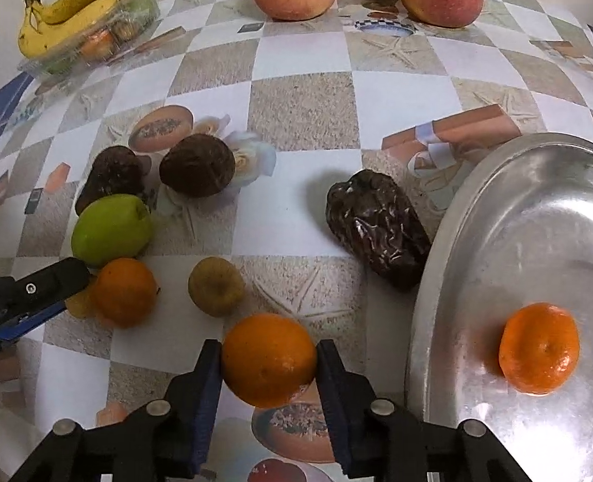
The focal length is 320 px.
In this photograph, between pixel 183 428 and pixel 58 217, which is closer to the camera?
pixel 183 428

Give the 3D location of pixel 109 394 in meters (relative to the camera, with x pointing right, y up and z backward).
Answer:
(-0.100, -0.082, -0.135)

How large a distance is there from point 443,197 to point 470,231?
39 millimetres

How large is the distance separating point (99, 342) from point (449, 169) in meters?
0.217

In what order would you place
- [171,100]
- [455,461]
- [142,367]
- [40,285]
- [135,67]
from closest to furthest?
1. [455,461]
2. [40,285]
3. [142,367]
4. [171,100]
5. [135,67]

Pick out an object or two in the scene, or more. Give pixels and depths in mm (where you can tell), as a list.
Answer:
- brownish round fruit (215, 285): 131 mm
- steel plate (525, 201): 135 mm
- cloth (301, 111): 182 mm
- orange (268, 359): 101 mm
- clear plastic box (96, 36)
- mandarin (539, 348)

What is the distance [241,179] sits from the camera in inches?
6.77

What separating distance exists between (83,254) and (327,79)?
0.586 feet

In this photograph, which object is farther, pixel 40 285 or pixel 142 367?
pixel 142 367

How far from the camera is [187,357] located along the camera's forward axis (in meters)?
0.139

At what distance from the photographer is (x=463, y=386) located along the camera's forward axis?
0.375 ft

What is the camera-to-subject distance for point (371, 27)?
212 mm

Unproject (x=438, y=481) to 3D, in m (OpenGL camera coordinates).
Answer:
(0.051, -0.078, -0.076)

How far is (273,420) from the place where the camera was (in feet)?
0.403

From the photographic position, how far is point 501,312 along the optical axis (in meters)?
0.125

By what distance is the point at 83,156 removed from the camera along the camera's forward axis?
0.674ft

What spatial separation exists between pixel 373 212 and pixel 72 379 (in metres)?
0.187

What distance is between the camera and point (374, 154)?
165mm
